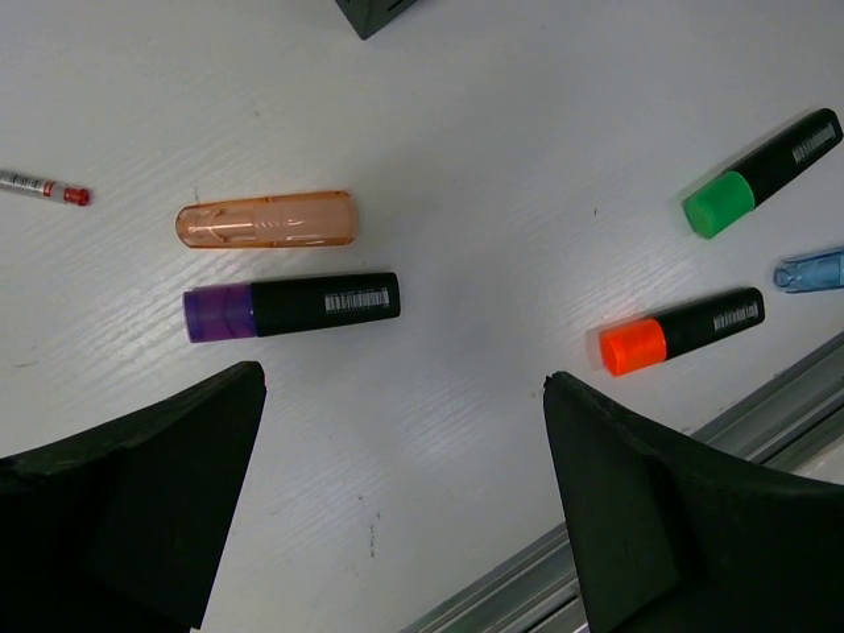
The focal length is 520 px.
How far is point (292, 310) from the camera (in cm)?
25.3
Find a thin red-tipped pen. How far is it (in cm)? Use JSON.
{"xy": [40, 187], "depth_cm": 23.4}
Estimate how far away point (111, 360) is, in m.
0.256
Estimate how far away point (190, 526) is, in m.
0.106
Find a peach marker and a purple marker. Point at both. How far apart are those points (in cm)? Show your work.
Peach marker: pixel (267, 219), depth ≈ 24.8 cm
Purple marker: pixel (290, 305), depth ≈ 25.3 cm
Offset across the image ≈ 4.2 cm
Depth offset = 25.3 − 24.8 = 0.5 cm
Distance = √(offset across the image² + depth offset²) = √(4.2² + 0.5²) = 4.2 cm
